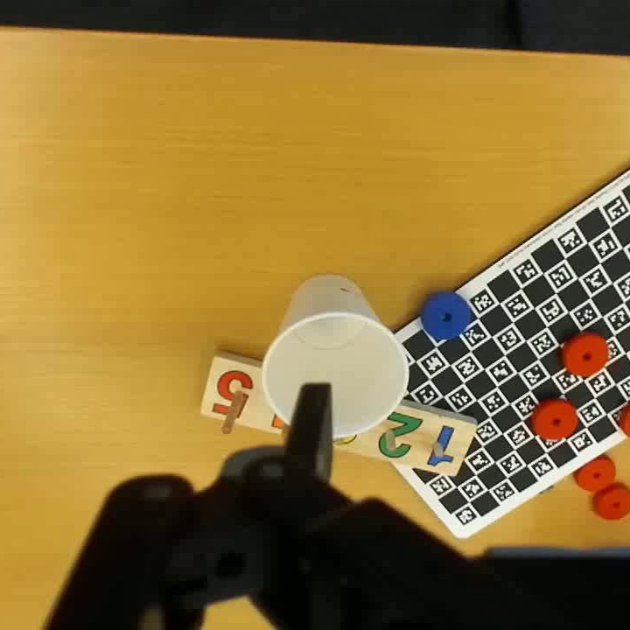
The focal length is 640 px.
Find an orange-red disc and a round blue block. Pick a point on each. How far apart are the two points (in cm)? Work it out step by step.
Orange-red disc: at (586, 348), depth ≈ 50.8 cm
Round blue block: at (446, 313), depth ≈ 49.5 cm
Offset across the image ≈ 11.5 cm
Depth offset = 50.8 - 49.5 = 1.3 cm
Total distance = √(offset across the image² + depth offset²) = √(11.5² + 1.3²) = 11.6 cm
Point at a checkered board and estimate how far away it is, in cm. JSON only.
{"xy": [610, 276], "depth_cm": 49.7}
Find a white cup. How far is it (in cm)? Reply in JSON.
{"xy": [333, 346], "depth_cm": 46.1}
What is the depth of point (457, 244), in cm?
48.2
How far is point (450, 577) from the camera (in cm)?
8.2
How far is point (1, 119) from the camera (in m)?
0.42
